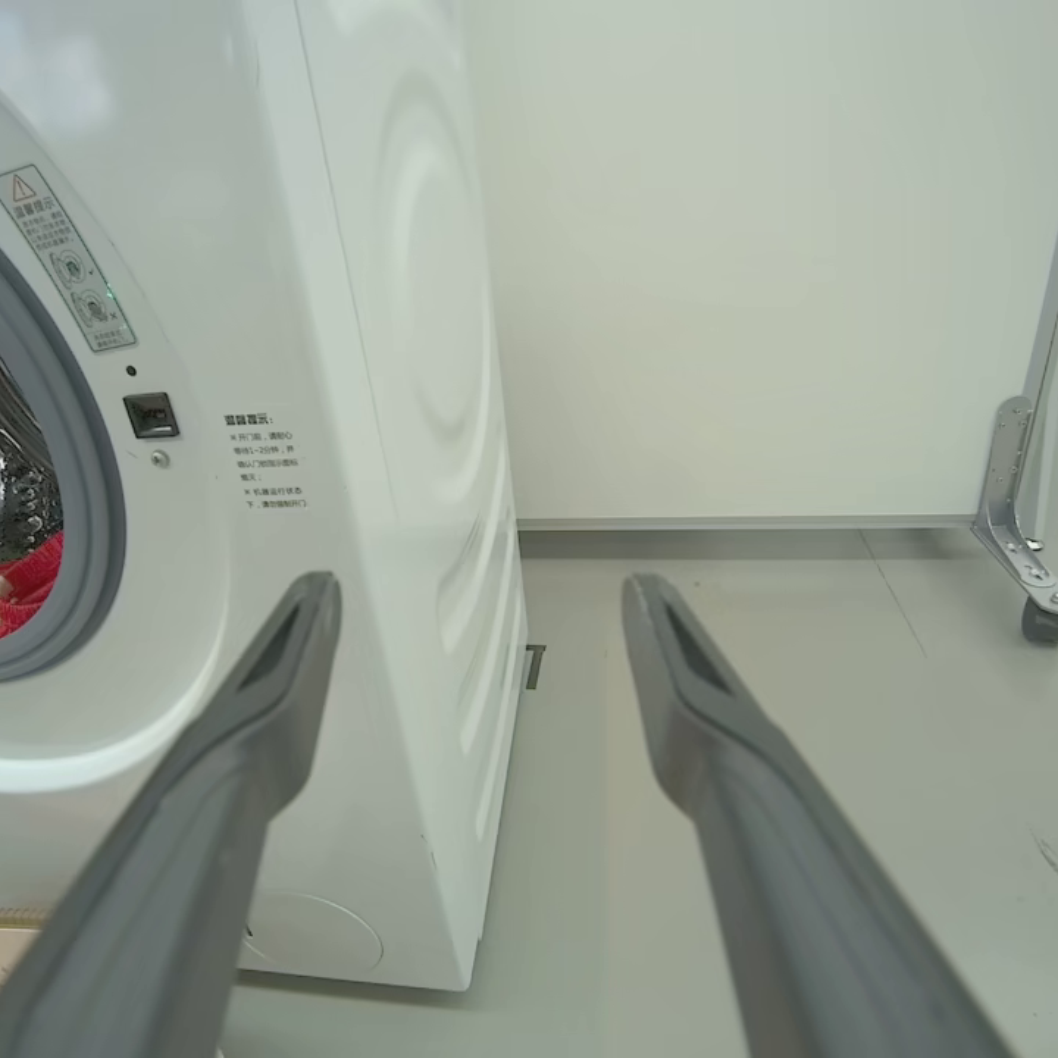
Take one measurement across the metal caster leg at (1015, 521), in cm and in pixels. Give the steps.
Actual size: about 25.9 cm
Edges: (994, 434), (1044, 641)
Size in pixels = sqrt((1044 - 994)^2 + (641 - 434)^2) = 213 px
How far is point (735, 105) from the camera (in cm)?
73.8
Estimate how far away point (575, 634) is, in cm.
95.1
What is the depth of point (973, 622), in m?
0.853
